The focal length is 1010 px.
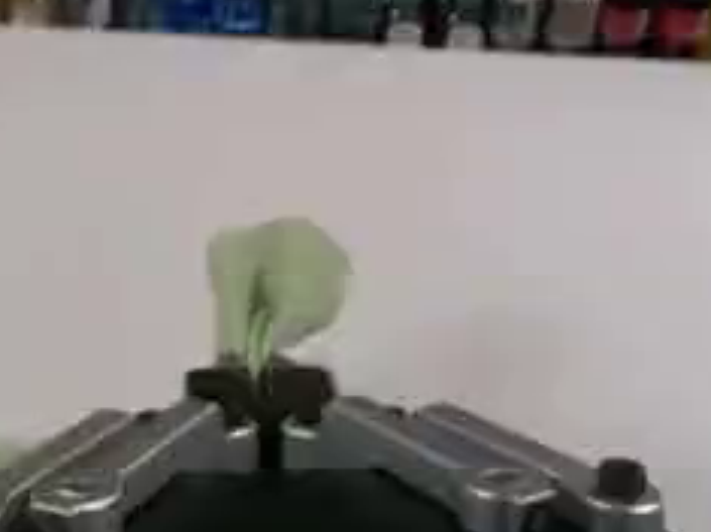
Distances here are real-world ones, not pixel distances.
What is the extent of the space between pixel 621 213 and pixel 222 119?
0.181m

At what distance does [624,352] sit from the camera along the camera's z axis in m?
0.362

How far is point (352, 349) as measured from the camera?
1.140 feet

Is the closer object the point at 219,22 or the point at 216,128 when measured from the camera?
the point at 216,128

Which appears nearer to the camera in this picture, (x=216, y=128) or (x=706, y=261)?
(x=706, y=261)

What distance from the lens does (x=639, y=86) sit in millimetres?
530

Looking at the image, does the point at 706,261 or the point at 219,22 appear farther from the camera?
the point at 219,22

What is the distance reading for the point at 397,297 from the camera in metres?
0.371

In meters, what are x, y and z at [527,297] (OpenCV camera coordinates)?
(0.062, 0.011, 0.380)

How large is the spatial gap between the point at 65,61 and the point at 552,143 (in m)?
0.245

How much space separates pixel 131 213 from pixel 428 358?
0.440ft

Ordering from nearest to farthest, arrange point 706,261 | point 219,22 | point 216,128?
point 706,261
point 216,128
point 219,22

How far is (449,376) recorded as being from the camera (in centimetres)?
34.2

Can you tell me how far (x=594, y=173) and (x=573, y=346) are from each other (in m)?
0.119

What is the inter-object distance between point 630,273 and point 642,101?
0.496ft

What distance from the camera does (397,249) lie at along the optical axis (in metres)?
0.396

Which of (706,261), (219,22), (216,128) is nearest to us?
(706,261)

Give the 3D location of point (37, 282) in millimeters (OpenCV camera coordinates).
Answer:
(-116, 6, 357)

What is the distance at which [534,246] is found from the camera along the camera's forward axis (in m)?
0.407

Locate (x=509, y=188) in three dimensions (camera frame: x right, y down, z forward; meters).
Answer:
(0.065, -0.034, 0.439)

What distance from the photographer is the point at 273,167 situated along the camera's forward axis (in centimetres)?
43.4

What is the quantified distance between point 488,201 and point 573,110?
100 mm

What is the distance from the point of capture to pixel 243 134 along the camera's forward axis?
455 mm
